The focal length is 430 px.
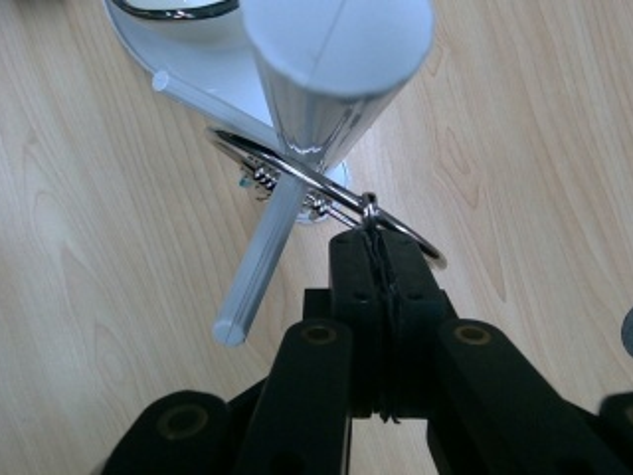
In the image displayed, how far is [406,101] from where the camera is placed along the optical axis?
30.0 centimetres

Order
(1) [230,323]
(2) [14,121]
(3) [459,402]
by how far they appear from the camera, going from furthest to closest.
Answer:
(2) [14,121] → (1) [230,323] → (3) [459,402]

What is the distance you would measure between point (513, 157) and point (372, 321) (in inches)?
10.68

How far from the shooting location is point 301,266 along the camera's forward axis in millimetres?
304

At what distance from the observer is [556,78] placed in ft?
0.993

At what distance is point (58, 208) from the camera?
296 millimetres

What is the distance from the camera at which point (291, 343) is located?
0.228ft

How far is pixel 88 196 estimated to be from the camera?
0.972ft

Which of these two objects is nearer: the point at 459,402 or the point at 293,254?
the point at 459,402

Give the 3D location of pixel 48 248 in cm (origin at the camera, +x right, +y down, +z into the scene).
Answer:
(-18.2, 0.7, 29.7)

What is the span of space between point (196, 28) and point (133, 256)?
156 millimetres

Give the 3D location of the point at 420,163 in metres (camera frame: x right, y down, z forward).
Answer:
(0.074, -0.053, 0.303)

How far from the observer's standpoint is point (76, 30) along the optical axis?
291mm

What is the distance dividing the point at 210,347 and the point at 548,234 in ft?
0.844

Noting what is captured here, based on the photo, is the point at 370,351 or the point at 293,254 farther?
the point at 293,254

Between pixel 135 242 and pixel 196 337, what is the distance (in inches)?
3.07

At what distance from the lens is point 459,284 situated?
1.013 ft
